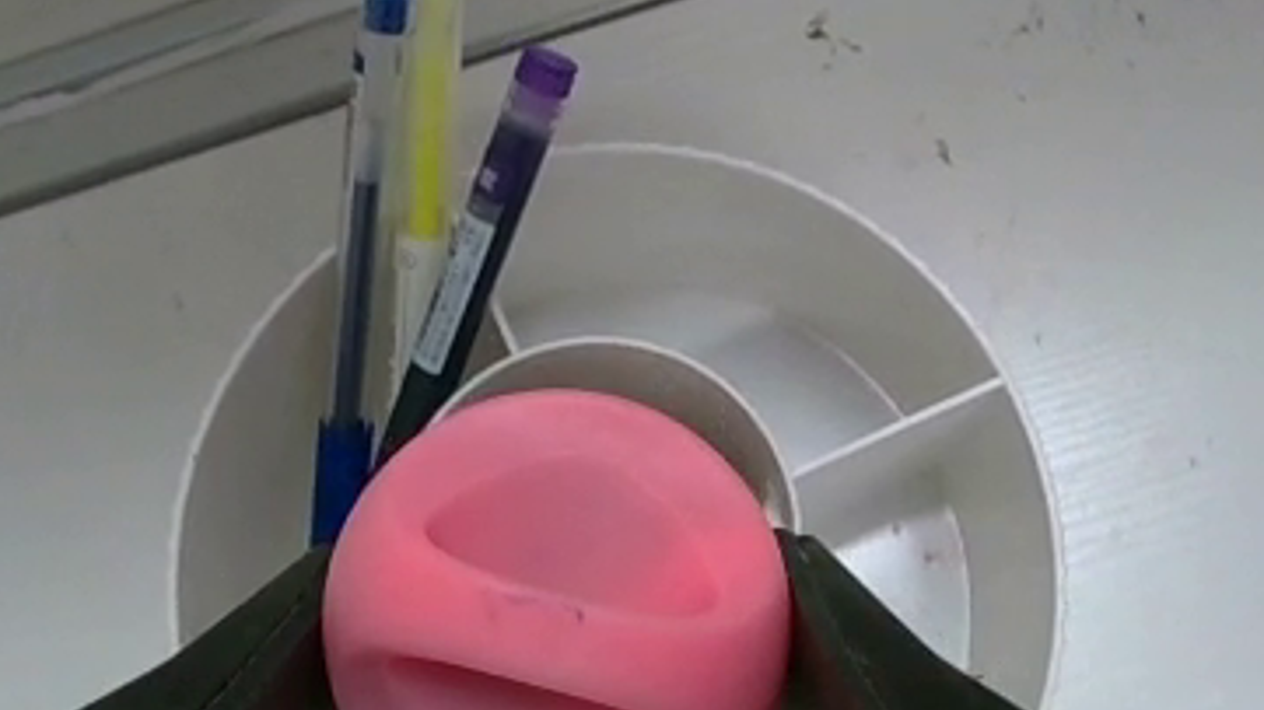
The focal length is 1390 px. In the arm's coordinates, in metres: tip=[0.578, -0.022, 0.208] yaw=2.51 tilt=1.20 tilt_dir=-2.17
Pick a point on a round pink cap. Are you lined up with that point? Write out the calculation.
Round pink cap: pixel (554, 638)
Spot straight below the gripper: (571, 570)
Gap right in the picture ≈ 0.003 m
Gap up in the picture ≈ -0.013 m
Picture right, in the arm's axes = (cos(yaw), sin(yaw)) = (cos(2.51), sin(2.51)) = (-0.807, 0.590)
Picture up, in the arm's axes = (-sin(yaw), cos(yaw)) = (-0.590, -0.807)
Move = gap right · picture right + gap up · picture up = 0.003 · (-0.807, 0.590) + (-0.013) · (-0.590, -0.807) = (0.005, 0.012) m
New position = tip + move = (0.578, -0.022) + (0.005, 0.012) = (0.583, -0.010) m
Length of the move = √(0.005² + 0.012²) = 0.013 m
Lined up (within 0.02 m)? 0.013 < 0.02, so yes
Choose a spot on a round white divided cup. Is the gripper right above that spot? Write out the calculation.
Round white divided cup: pixel (929, 330)
Spot straight below the gripper: (571, 570)
Gap right in the picture ≈ 0.055 m
Gap up in the picture ≈ 0.062 m
Picture right, in the arm's axes = (cos(yaw), sin(yaw)) = (cos(2.51), sin(2.51)) = (-0.807, 0.590)
Picture up, in the arm's axes = (-sin(yaw), cos(yaw)) = (-0.590, -0.807)
Move = gap right · picture right + gap up · picture up = 0.055 · (-0.807, 0.590) + 0.062 · (-0.590, -0.807) = (-0.081, -0.018) m
New position = tip + move = (0.578, -0.022) + (-0.081, -0.018) = (0.497, -0.040) m
Length of the move = √((-0.081)² + (-0.018)²) = 0.083 m
Lined up (within 0.02 m)? 0.083 ≥ 0.02, so no
